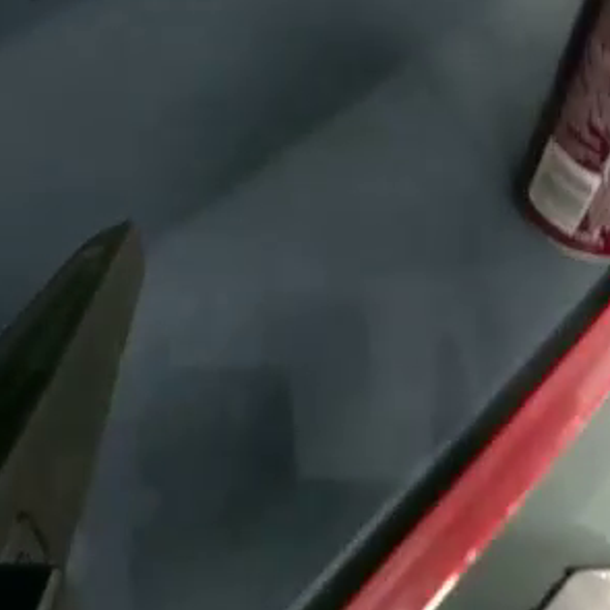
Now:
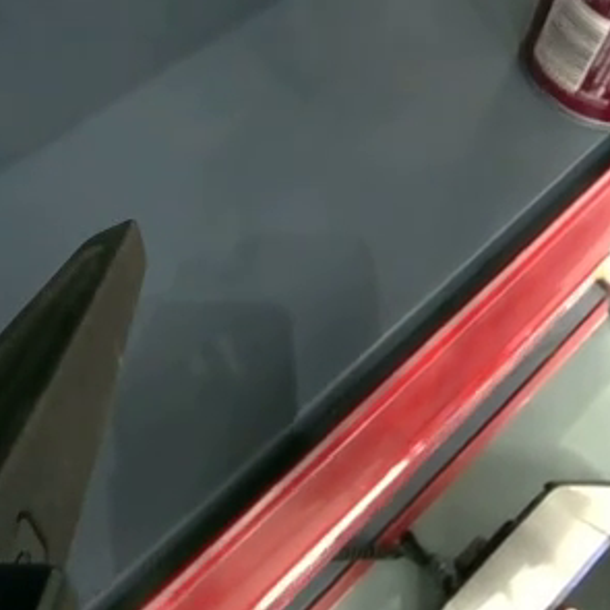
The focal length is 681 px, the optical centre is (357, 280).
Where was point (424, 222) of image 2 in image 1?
[435, 368]
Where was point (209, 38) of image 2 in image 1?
[223, 191]
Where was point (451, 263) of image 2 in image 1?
[463, 410]
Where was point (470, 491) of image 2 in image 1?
[489, 574]
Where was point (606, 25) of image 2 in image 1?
[597, 180]
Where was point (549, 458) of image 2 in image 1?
[567, 537]
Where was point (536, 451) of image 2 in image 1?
[553, 531]
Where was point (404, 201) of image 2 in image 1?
[414, 348]
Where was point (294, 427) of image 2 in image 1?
[319, 587]
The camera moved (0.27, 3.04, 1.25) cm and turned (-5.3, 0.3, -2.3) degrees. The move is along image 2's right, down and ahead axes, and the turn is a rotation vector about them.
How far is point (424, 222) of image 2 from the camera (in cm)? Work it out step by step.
Match in image 1: (435, 368)
Lens distortion: small
Corrected for the turn = (435, 368) rotated by (5.3, -0.3, 2.3) degrees = (428, 307)
Shift in y = 307 - 222 = 85 px
Pixels from centre = 307 - 280 = 27 px
Depth = (focal length * move down - pixels from centre * move ahead) / shift = (681 * 3.04 - 27 * 1.25) / 85 = (2070.24 - 33.75) / 85 = 2036.49 / 85 = 24.0 cm
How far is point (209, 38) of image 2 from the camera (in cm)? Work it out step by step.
Match in image 1: (223, 191)
Lens distortion: small
Corrected for the turn = (223, 191) rotated by (5.3, -0.3, 2.3) degrees = (222, 120)
Shift in y = 120 - 38 = 82 px
Pixels from centre = 120 - 280 = -160 px
Depth = (focal length * move down - pixels from centre * move ahead) / shift = (681 * 3.04 - (-160) * 1.25) / 82 = (2070.24 - (-200)) / 82 = 2270.24 / 82 = 27.7 cm
